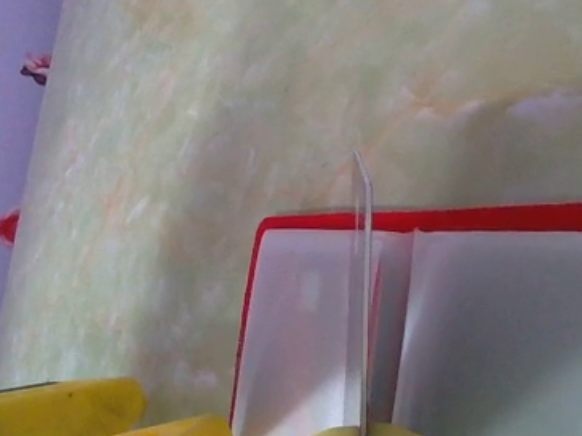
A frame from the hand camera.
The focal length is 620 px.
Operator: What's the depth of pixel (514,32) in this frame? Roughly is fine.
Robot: 14 cm or so.
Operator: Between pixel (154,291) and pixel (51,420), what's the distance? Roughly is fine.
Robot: About 7 cm, straight-line.
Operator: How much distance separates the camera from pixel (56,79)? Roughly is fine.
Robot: Somewhere near 57 cm.
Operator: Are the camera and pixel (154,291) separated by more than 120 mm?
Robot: Yes
